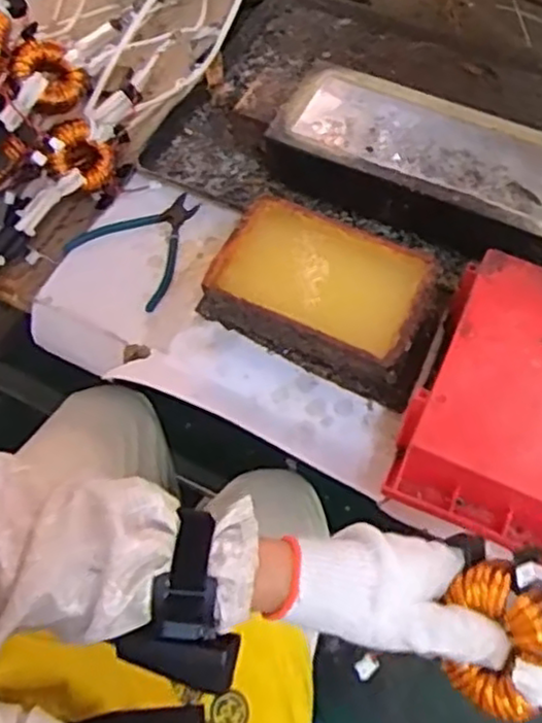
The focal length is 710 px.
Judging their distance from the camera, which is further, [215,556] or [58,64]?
[58,64]

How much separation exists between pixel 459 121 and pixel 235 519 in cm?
52.0

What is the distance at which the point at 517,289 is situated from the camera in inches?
23.67

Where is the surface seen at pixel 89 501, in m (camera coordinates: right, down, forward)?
(-0.100, 0.076, 0.418)

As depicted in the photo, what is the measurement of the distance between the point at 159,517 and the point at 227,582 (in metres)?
0.053

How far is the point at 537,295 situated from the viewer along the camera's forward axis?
598 millimetres

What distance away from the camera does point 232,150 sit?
837 millimetres

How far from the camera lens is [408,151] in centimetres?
72.0

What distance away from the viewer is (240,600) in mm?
428

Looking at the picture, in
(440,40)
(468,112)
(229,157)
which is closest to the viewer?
(468,112)

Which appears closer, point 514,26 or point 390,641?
point 390,641

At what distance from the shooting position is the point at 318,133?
74.0 cm

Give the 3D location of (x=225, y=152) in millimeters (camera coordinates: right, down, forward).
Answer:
(-55, -252, 835)

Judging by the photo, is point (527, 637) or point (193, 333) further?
point (193, 333)

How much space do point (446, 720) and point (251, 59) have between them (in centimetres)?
109.3

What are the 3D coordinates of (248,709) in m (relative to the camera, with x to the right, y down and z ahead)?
(-0.015, 0.262, 0.584)

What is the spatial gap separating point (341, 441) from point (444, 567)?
23.8 cm

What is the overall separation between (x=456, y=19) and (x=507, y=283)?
1.837 ft

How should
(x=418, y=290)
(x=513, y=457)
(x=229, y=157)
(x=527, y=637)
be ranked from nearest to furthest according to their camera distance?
(x=527, y=637)
(x=513, y=457)
(x=418, y=290)
(x=229, y=157)

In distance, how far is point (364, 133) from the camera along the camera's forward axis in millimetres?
736

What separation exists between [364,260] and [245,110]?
0.760 feet

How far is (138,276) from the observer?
2.497 ft

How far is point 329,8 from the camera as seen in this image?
95.9 cm
